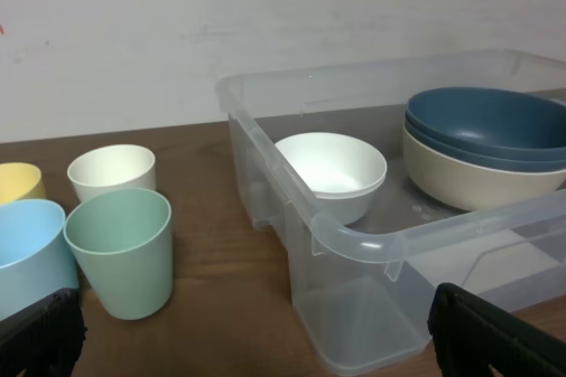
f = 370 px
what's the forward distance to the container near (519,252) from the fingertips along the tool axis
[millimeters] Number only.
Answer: 105
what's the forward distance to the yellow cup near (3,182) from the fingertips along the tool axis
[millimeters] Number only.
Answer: 228
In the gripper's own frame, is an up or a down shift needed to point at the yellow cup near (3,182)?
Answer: down
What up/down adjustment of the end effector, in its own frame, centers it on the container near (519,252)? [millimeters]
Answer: 65 down
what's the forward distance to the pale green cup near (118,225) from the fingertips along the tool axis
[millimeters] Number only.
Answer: 187
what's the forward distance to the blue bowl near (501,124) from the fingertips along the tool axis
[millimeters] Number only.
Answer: 332
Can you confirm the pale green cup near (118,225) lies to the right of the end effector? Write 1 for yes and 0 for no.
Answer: 0
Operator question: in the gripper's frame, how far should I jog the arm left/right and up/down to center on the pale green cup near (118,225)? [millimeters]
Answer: 110 to the left; 101 down
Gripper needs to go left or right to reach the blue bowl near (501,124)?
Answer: right
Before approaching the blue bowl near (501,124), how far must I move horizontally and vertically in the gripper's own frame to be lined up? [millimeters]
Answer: 293 to the right; 58 down
